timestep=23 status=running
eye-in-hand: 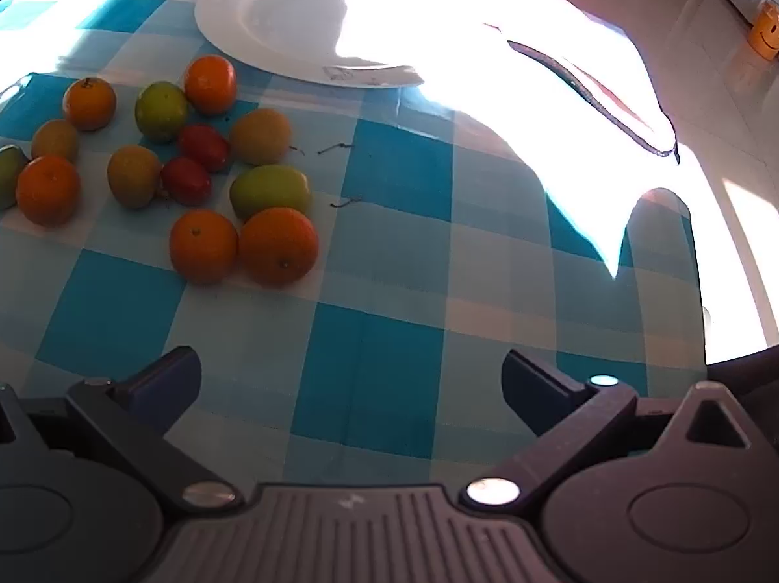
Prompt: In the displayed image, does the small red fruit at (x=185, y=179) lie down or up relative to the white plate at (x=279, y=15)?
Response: down

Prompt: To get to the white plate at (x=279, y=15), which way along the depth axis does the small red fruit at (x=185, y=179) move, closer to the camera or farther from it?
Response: farther

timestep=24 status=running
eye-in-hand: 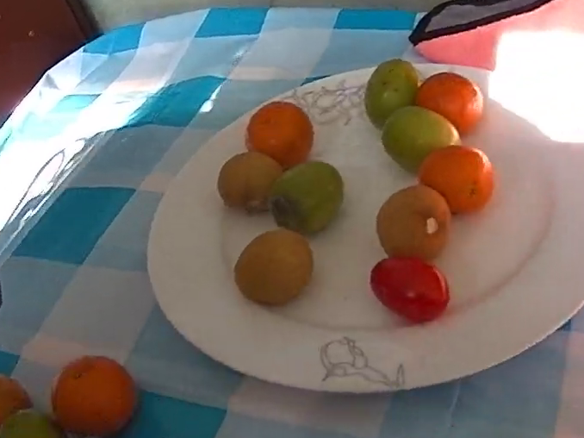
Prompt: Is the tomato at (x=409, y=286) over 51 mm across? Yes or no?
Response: no

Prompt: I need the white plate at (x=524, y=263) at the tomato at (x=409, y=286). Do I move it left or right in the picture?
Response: left

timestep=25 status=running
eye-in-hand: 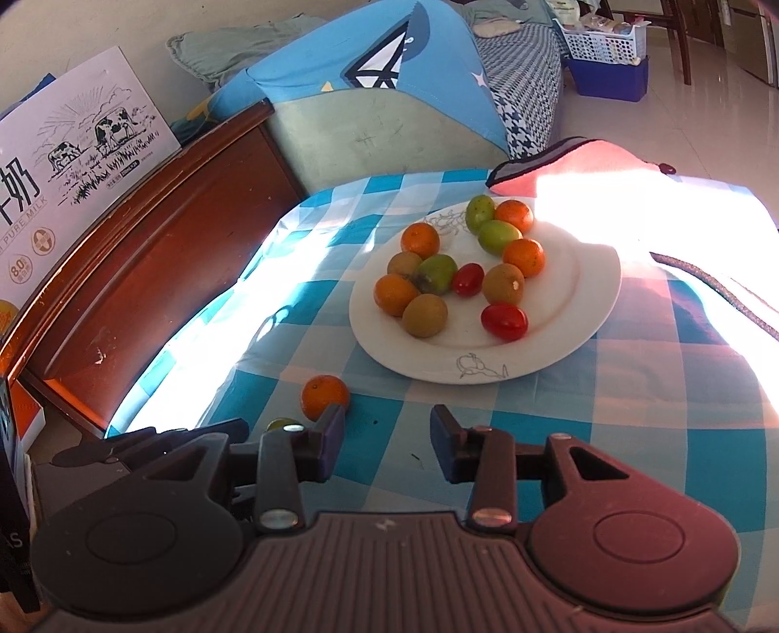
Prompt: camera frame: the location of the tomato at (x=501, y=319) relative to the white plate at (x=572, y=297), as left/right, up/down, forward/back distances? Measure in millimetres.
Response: left: 51 mm, then down: 14 mm, then back: 3 mm

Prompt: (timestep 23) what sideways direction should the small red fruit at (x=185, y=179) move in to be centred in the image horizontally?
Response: right

